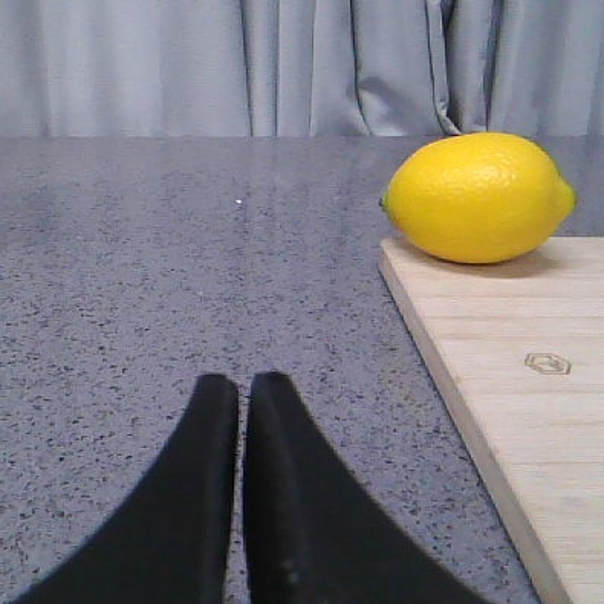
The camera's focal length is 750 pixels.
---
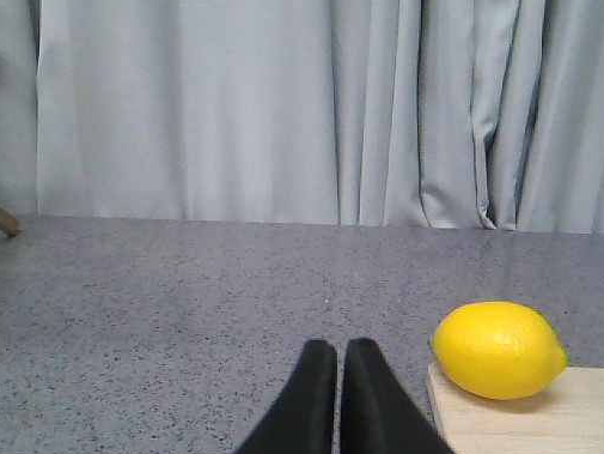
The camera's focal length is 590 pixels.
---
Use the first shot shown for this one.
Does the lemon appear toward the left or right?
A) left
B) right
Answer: B
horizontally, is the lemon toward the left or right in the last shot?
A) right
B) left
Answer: A
